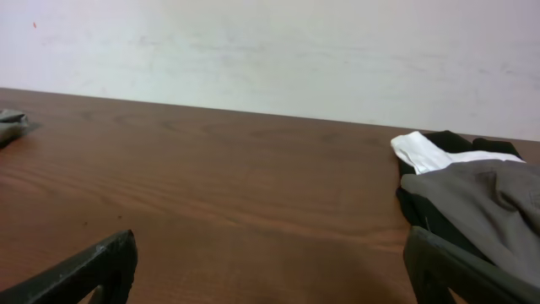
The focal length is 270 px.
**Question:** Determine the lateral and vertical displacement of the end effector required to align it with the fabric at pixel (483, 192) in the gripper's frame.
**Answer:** right 25.1 cm / down 10.5 cm

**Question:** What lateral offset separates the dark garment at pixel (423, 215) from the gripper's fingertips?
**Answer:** right 17.8 cm

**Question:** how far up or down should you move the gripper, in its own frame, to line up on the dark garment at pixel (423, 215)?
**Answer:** down 12.7 cm

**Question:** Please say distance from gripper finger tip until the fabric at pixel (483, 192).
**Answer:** 33.7 cm

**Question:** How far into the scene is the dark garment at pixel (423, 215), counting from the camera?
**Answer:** 31.4 cm

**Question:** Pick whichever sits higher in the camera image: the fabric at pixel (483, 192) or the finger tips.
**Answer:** the fabric at pixel (483, 192)

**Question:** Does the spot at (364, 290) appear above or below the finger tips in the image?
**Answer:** below

